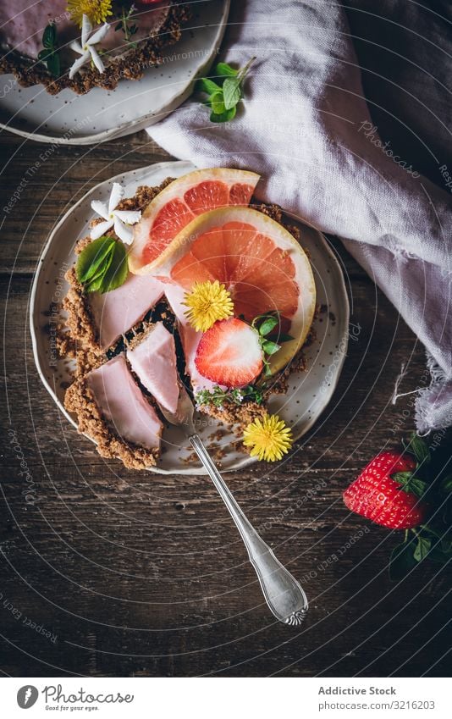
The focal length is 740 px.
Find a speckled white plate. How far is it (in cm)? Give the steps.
Pixel: (175, 444)
Edge pixels: (35, 273), (338, 378)
Size in the image = √((338 - 35)² + (378 - 273)²) = 321 px
Real size ≈ 20.3 cm
Distance from the camera = focal length · real size / size in the image = 740 · 20.3 / 321 = 46.8 cm
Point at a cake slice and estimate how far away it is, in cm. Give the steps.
Pixel: (116, 414)
Edge pixels: (88, 373), (151, 465)
Size in the image = √((151 - 88)² + (465 - 373)²) = 112 px
Real size ≈ 6.9 cm
Distance from the camera = focal length · real size / size in the image = 740 · 6.9 / 112 = 45.6 cm
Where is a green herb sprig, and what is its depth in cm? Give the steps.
Pixel: (229, 396)
Edge pixels: (195, 398), (263, 394)
Size in the image = √((263 - 195)² + (398 - 394)²) = 68 px
Real size ≈ 4.2 cm
Distance from the camera = focal length · real size / size in the image = 740 · 4.2 / 68 = 45.7 cm
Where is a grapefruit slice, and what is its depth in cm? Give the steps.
Pixel: (246, 269)
Edge pixels: (185, 227), (312, 313)
Size in the image = √((312 - 185)² + (313 - 227)²) = 153 px
Real size ≈ 9.4 cm
Distance from the camera = focal length · real size / size in the image = 740 · 9.4 / 153 = 45.5 cm
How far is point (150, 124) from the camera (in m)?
0.467
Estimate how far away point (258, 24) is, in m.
0.461
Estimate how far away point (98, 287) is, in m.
0.448
